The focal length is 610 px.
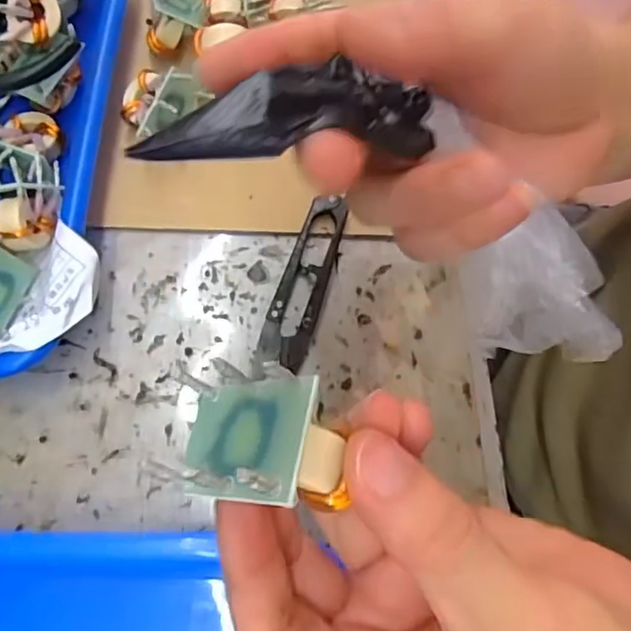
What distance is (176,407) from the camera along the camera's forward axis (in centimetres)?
27.8

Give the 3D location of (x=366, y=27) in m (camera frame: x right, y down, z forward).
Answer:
(0.011, -0.065, 0.133)

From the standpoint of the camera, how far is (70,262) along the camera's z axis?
0.256 m

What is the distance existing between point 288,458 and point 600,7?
1378mm

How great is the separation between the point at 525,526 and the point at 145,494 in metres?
0.161

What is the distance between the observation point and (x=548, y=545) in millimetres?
177

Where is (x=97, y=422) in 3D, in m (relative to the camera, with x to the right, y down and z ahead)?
(-0.100, 0.048, 0.275)

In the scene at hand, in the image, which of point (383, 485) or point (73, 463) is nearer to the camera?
point (383, 485)

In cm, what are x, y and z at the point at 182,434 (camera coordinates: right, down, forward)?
(-6.1, 5.3, 27.6)

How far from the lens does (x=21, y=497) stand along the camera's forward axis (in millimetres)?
265

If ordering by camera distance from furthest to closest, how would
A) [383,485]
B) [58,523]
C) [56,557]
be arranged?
[58,523] > [56,557] > [383,485]

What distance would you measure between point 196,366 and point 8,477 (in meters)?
0.095

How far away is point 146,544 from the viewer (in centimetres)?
24.1

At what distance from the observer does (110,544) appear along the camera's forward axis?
0.239 m

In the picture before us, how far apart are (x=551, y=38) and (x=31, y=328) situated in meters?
0.220

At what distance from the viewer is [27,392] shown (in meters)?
0.277

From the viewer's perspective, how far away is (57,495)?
0.267 m

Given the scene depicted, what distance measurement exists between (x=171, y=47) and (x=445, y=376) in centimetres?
22.2

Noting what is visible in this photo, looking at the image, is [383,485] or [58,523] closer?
[383,485]

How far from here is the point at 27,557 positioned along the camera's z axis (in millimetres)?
235

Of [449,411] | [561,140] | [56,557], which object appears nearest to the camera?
[561,140]

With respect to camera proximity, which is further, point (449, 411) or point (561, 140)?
point (449, 411)

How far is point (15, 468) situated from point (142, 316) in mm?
87
